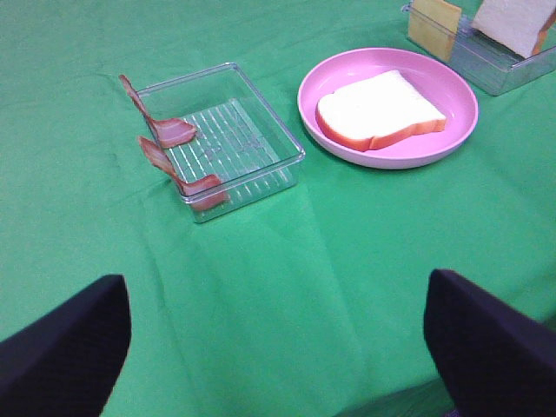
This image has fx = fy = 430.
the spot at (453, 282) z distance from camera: 10.7 cm
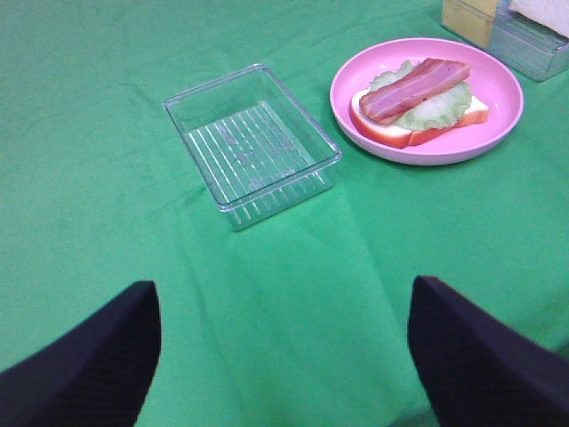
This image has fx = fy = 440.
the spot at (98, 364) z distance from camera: 8.4 cm
